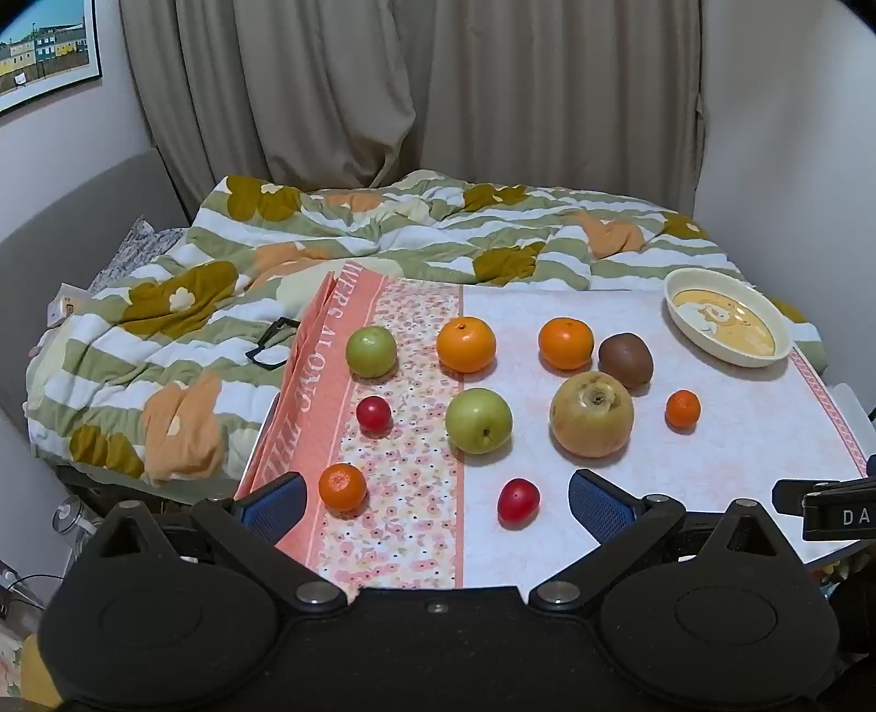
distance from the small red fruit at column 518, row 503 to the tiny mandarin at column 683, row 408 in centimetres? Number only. 18.5
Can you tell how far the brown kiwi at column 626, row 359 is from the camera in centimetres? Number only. 36.8
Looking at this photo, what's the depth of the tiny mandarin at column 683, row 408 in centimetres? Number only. 32.9
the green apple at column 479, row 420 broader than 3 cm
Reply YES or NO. YES
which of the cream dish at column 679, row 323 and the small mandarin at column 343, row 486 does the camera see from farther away cream dish
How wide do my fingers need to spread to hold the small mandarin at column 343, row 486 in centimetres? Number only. 3.7
